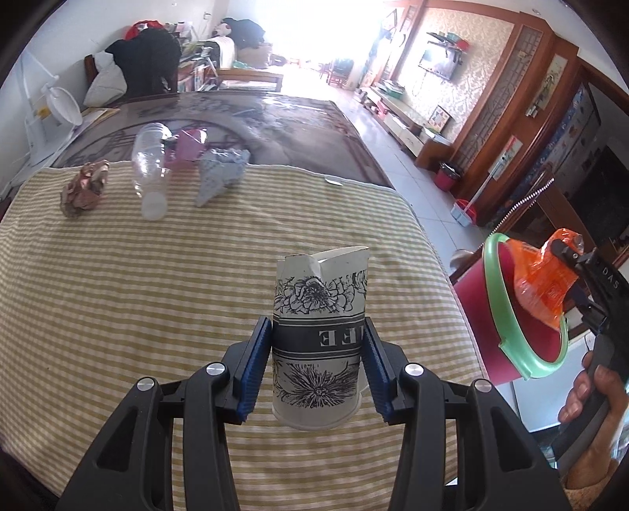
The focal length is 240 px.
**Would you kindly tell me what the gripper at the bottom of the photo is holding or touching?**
A paper cup with floral print.

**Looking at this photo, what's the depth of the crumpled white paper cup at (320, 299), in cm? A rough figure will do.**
roughly 10 centimeters

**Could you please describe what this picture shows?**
A black gripper holds a printed paper cup over a table with a checked cloth and some crumpled litter, while a hand holds a second gripper with an orange plastic bag by a red and green bin, in a bright home.

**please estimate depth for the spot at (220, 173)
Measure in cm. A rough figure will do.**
roughly 25 centimeters

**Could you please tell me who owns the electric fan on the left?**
Sorry, the photo can't show that.

